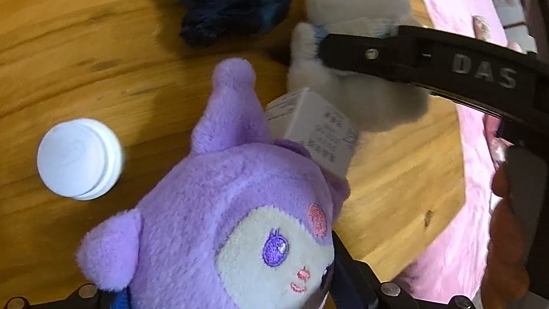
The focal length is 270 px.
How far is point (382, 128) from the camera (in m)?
0.126
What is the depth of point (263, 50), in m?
0.154
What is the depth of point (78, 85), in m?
0.119
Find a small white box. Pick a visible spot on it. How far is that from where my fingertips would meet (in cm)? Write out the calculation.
Where the fingertips would meet: at (235, 237), depth ≈ 13.1 cm
Small white box: at (300, 116), depth ≈ 11.7 cm
Ahead = object depth - fingertip depth = 11.7 - 13.1 = -1.4 cm
Right of the fingertips ≈ 2.9 cm
Down from the fingertips ≈ -5.7 cm
Straight-line distance = sqrt(ahead^2 + right^2 + down^2) = sqrt((-1.4)^2 + 2.9^2 + (-5.7)^2) = 6.5 cm
